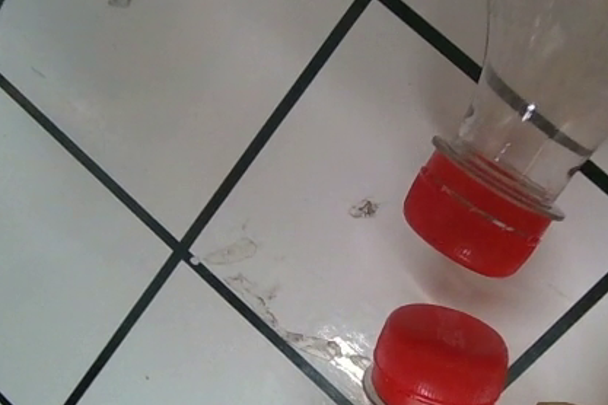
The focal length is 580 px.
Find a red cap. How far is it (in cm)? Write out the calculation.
Position in the image: (439, 357)
Edges: (375, 347), (502, 389)
Span in the image = √((502 - 375)² + (389 - 347)²) = 134 px
True span ≈ 2.9 cm
Distance from the camera = focal length × true span / span in the image = 580 × 2.9 / 134 = 12.6 cm
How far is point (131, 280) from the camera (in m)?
0.19
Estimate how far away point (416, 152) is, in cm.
16.0
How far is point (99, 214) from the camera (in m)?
0.19
